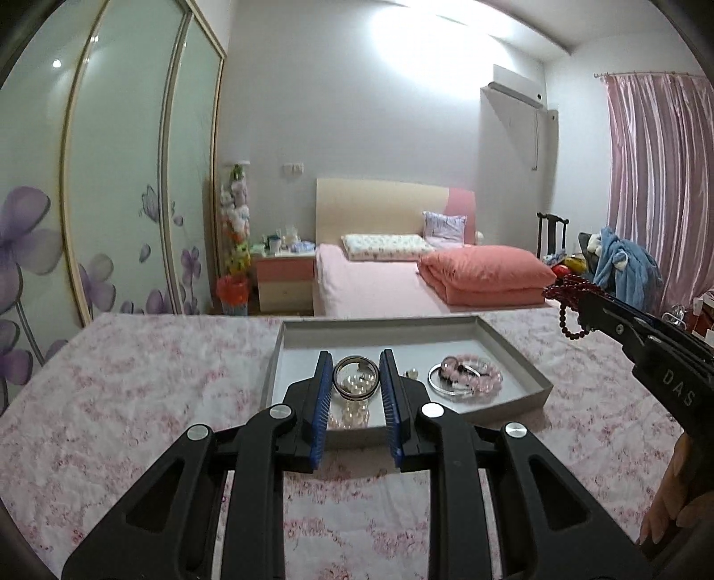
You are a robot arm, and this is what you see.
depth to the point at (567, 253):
2313 mm
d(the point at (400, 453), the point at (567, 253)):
3228 mm
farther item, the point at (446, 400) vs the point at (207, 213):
The point at (207, 213)
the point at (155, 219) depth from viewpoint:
1160 mm
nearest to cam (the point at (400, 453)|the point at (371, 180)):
The point at (400, 453)
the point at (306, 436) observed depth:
68 mm
